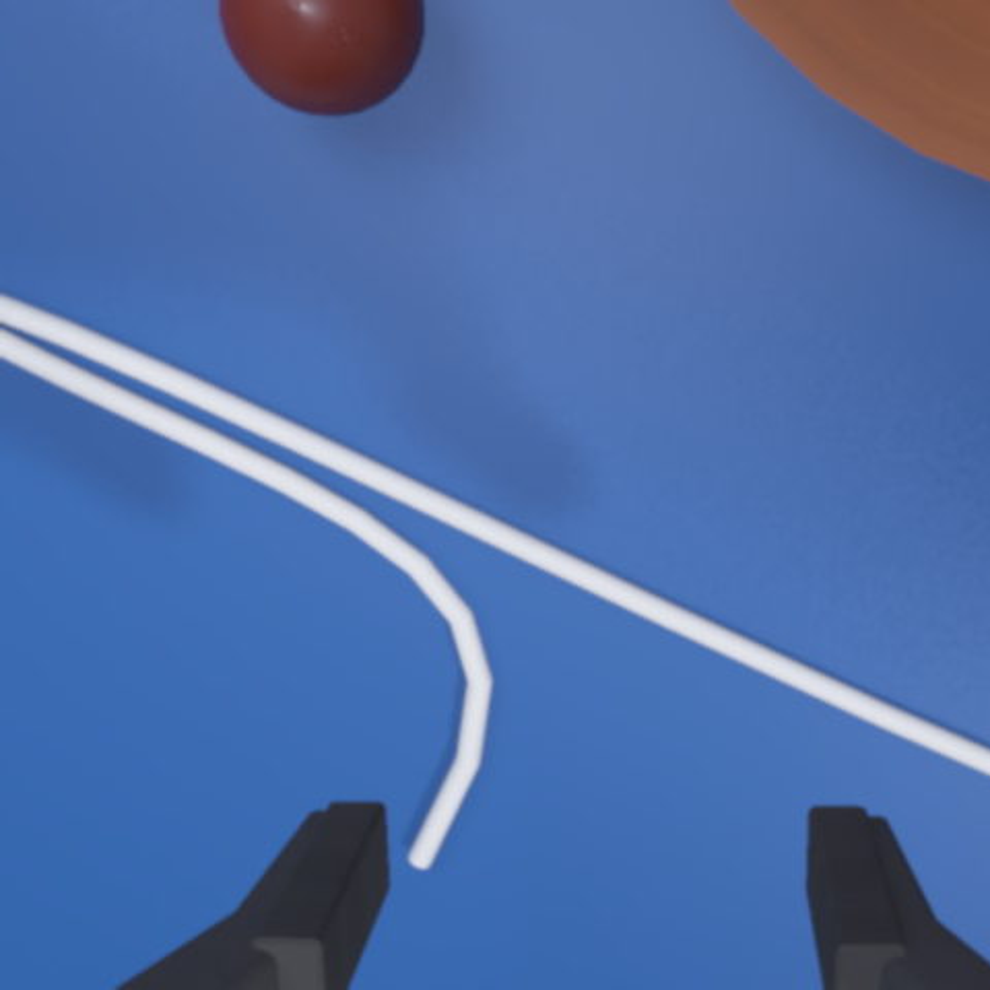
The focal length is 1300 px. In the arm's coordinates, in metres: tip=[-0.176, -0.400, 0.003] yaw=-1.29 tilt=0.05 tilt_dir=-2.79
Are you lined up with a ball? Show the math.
Ball: at (324, 50)
Spot straight below the gripper: (618, 649)
Offset right in the picture: about -0.038 m
Offset up in the picture: about 0.097 m
Picture right, in the arm's axes = (cos(yaw), sin(yaw)) = (cos(-1.29), sin(-1.29)) = (0.277, -0.961)
Picture up, in the arm's axes = (-sin(yaw), cos(yaw)) = (0.961, 0.277)
Move = offset right * picture right + offset up * picture up = -0.038 * (0.277, -0.961) + 0.097 * (0.961, 0.277) = (0.083, 0.063) m
Target = tip + move = (-0.176, -0.400) + (0.083, 0.063) = (-0.093, -0.337) m
Length of the move = sqrt(0.083^2 + 0.063^2) = 0.104 m
Lined up (within 0.02 m)? 0.104 >= 0.02, so no
